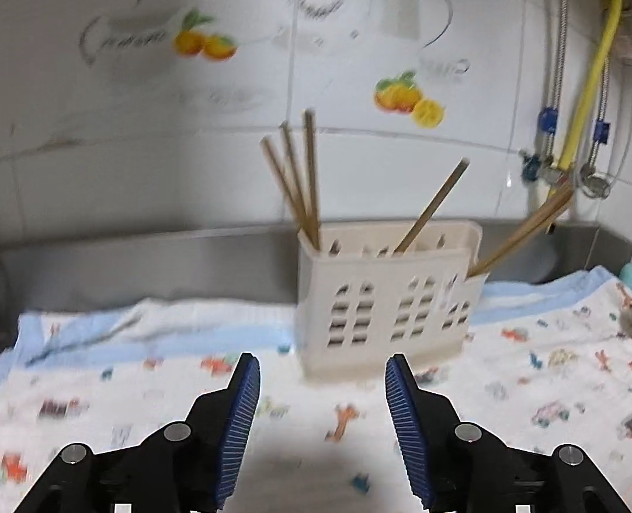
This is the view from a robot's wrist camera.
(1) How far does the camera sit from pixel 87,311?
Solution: 0.367m from the camera.
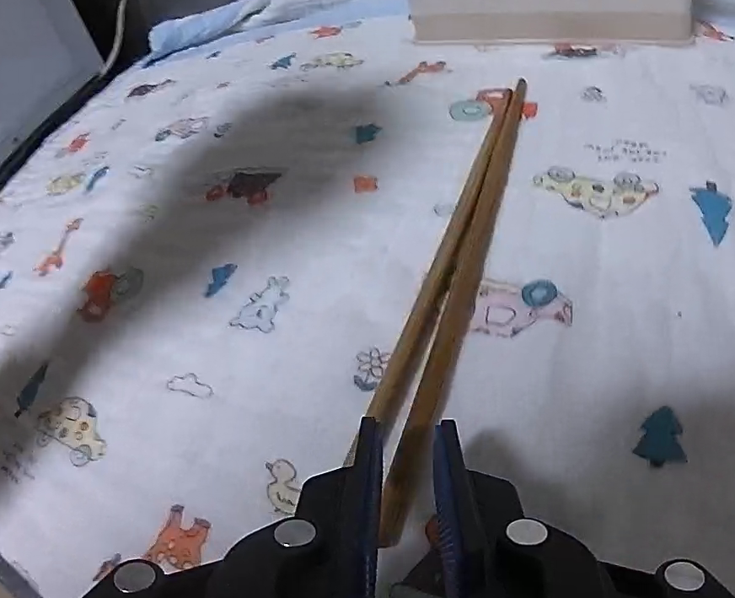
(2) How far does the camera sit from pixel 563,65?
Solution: 0.262m from the camera.
